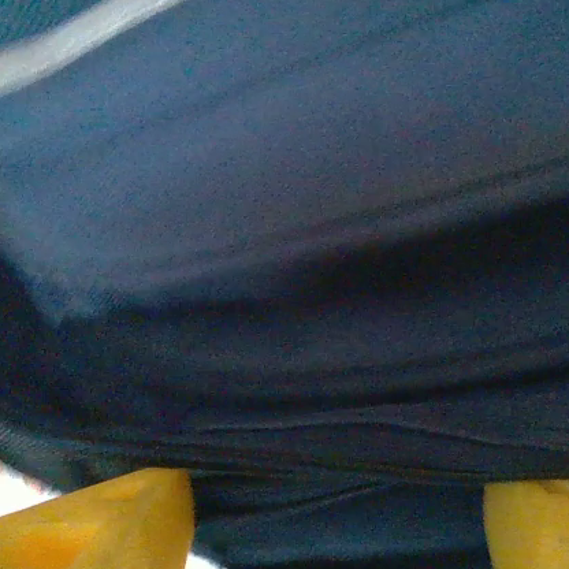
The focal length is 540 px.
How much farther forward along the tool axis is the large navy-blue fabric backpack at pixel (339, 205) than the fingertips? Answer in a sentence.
The along-axis distance from the fingertips to the large navy-blue fabric backpack at pixel (339, 205) works out to 0.5 in.

